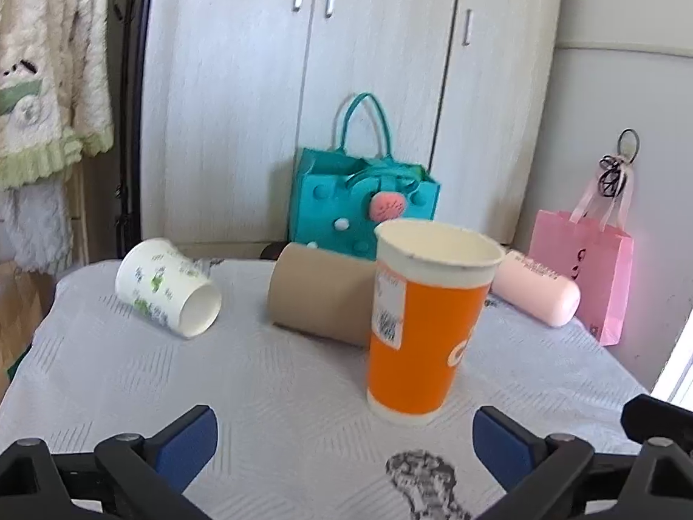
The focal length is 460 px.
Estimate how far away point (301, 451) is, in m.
0.291
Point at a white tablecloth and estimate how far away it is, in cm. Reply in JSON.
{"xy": [238, 381], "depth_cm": 34.5}
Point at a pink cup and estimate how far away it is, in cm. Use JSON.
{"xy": [535, 296], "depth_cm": 50.1}
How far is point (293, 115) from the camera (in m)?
0.948
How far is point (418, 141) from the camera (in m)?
1.070
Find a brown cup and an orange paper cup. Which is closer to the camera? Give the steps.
Brown cup: pixel (320, 300), depth ≈ 38.4 cm
Orange paper cup: pixel (420, 320), depth ≈ 28.0 cm
Comparison: 28.0 < 38.4
Closer to the camera: orange paper cup
